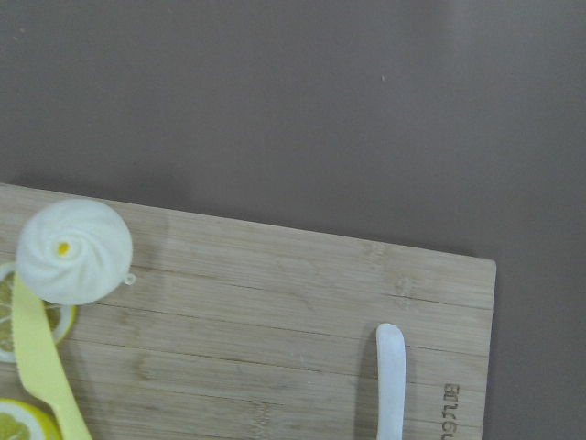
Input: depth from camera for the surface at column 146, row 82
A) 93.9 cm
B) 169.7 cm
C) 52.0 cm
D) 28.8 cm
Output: D
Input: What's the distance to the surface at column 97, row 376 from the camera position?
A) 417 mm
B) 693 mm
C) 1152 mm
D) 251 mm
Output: D
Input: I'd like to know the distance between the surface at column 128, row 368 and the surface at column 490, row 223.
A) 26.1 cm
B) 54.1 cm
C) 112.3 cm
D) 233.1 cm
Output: A
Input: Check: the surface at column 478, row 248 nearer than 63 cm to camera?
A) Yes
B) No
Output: A
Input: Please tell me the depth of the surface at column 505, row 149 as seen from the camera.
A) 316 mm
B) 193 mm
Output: A
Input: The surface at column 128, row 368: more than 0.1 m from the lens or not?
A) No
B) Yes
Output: B
